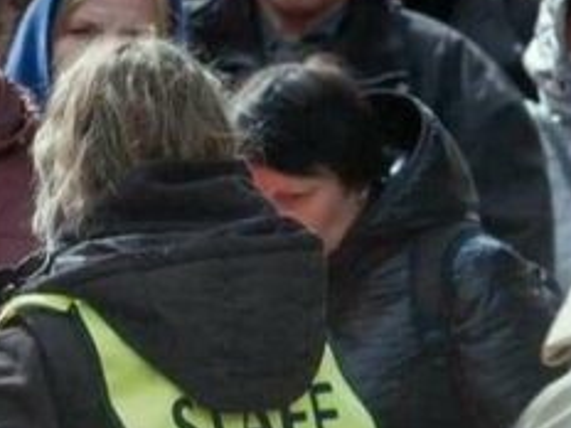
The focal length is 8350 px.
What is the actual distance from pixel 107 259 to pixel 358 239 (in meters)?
2.65

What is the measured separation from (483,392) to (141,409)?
8.22 feet

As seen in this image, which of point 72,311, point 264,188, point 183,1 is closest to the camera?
point 72,311

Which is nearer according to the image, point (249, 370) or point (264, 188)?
point (249, 370)

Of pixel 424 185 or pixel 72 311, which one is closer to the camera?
pixel 72 311

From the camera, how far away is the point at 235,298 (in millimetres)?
11488

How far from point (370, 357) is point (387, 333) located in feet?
0.18

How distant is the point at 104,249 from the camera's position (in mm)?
11383

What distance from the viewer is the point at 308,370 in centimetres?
1163

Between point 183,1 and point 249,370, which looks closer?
point 249,370

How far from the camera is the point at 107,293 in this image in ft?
37.2

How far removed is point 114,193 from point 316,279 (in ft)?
1.18

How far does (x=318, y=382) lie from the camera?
11.9m

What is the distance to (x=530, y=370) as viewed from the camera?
1376cm

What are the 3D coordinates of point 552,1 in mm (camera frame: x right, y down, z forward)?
(552, -440, 17258)

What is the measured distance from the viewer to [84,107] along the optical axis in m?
11.5

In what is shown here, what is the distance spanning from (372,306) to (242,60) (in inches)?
118

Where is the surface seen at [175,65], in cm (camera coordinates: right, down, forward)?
(-15, -21, 1165)

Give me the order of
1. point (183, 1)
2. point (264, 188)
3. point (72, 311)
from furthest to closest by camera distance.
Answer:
1. point (183, 1)
2. point (264, 188)
3. point (72, 311)

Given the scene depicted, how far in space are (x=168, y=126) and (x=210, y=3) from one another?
5.84 m

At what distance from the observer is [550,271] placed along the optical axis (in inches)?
642

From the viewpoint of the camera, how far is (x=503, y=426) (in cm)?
1380

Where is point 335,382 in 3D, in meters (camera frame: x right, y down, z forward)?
(0.07, 0.24, 11.94)
